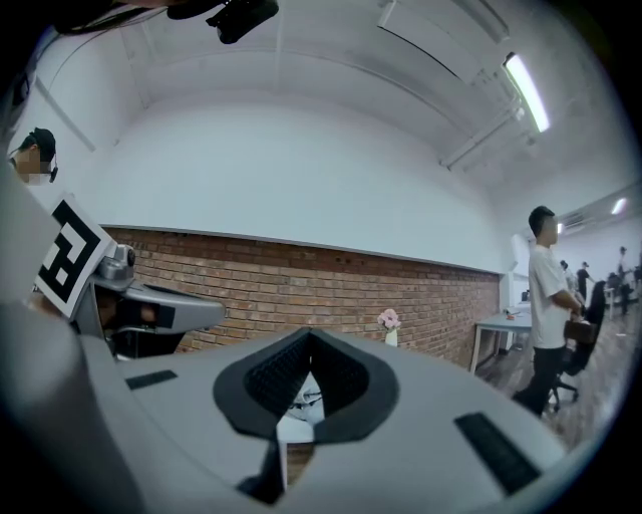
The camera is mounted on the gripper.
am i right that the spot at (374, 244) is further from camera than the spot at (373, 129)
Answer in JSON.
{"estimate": false}
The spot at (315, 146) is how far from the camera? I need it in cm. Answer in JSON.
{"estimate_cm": 101.5}
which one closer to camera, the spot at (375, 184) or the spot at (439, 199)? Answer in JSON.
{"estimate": "spot at (375, 184)"}
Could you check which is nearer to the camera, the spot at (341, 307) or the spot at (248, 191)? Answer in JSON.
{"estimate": "spot at (248, 191)"}
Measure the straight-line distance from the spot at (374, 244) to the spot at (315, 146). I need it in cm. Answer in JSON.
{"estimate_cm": 86.7}
